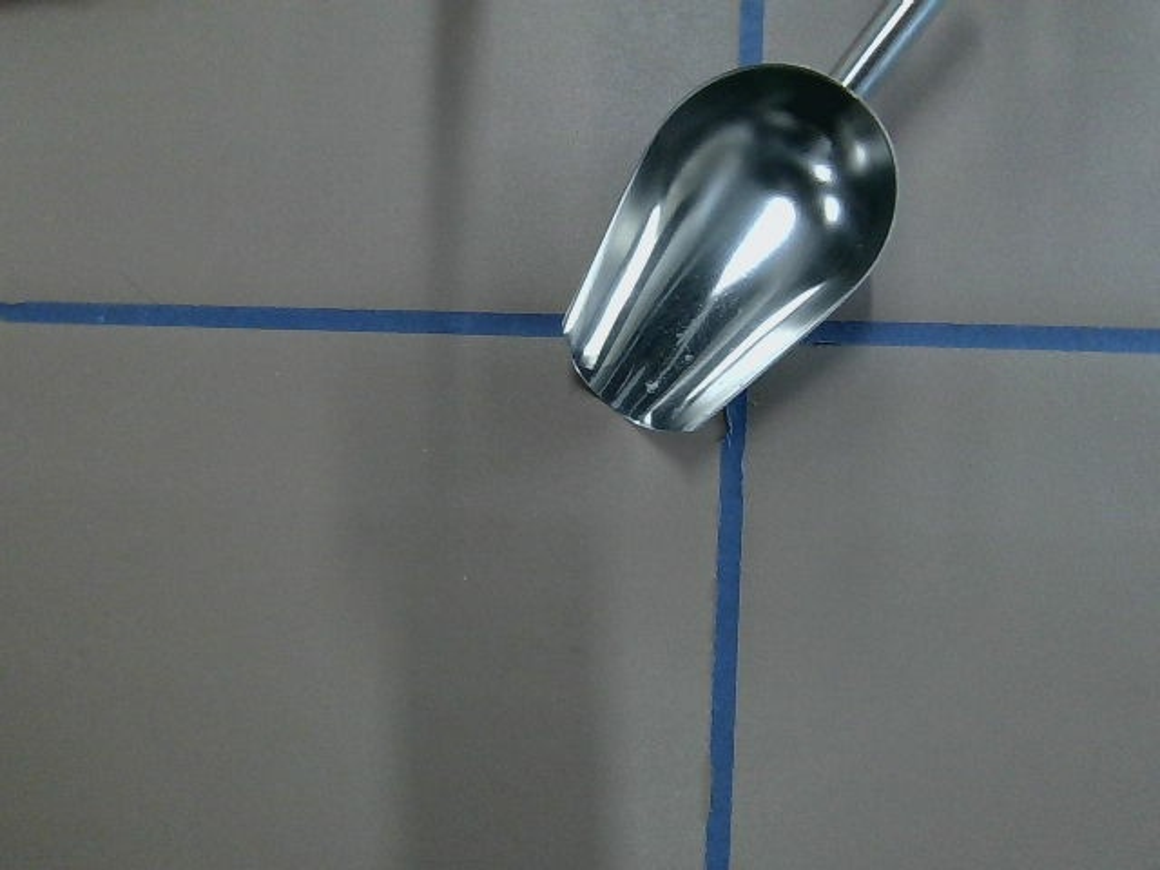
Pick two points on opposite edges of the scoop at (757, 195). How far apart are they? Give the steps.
Real span ≈ 9.5 cm
Endpoints: (654, 140), (874, 258)
Span in the image = √((874 − 654)² + (258 − 140)²) = 250 px
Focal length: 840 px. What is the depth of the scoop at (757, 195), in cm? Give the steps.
Depth = focal length × real span ÷ span in the image = 840 × 9.5 ÷ 250 = 31.9 cm
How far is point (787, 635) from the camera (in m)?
0.348
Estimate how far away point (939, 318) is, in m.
0.345
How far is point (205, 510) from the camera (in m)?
0.376
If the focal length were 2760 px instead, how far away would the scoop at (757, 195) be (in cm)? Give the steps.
Depth = focal length × real span ÷ span in the image = 2760 × 9.5 ÷ 250 = 104.9 cm
